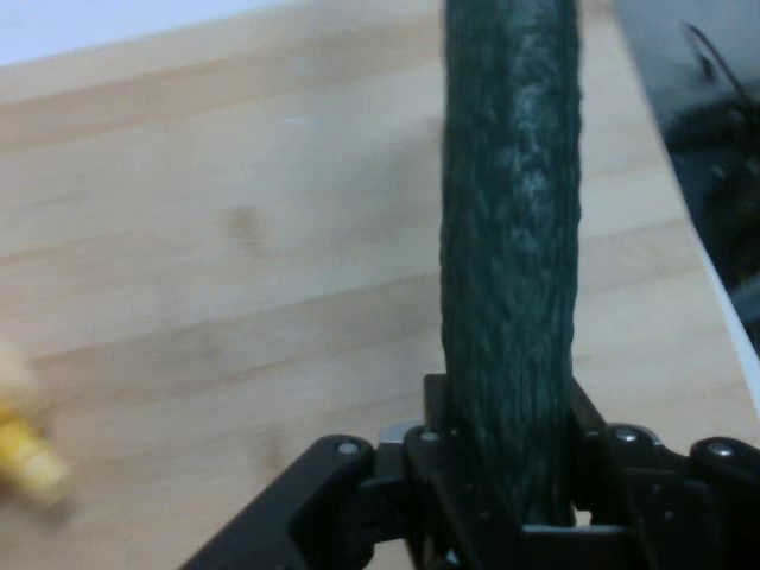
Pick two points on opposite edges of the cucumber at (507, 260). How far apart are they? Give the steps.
Real size ≈ 2.8 cm
Edges: (440, 260), (577, 262)
Apparent size = √((577 − 440)² + (262 − 260)²) = 137 px
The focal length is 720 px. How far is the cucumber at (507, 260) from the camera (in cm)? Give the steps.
Depth = focal length × real size ÷ apparent size = 720 × 2.8 ÷ 137 = 14.7 cm
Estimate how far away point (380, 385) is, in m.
0.298
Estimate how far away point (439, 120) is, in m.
0.325
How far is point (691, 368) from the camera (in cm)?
29.8
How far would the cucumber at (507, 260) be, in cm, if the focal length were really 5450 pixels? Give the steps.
Depth = focal length × real size ÷ apparent size = 5450 × 2.8 ÷ 137 = 111.4 cm
